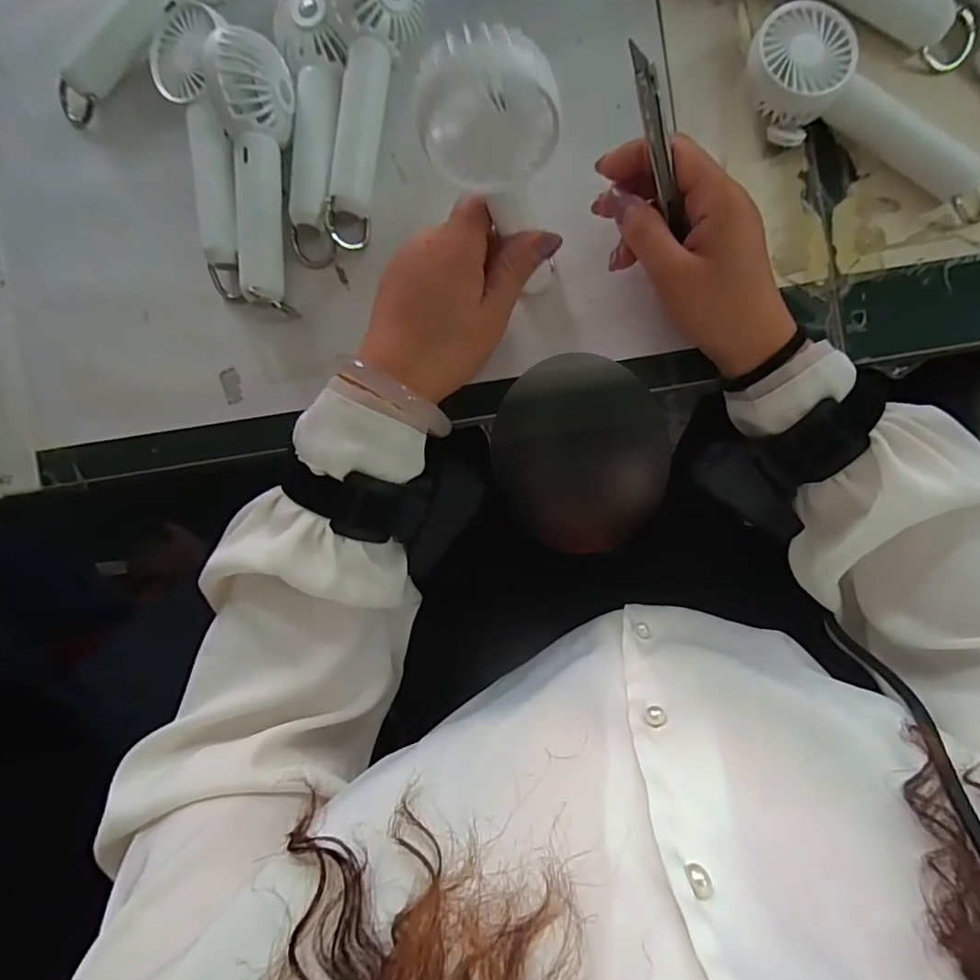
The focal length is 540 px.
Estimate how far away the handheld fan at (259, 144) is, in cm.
32.8
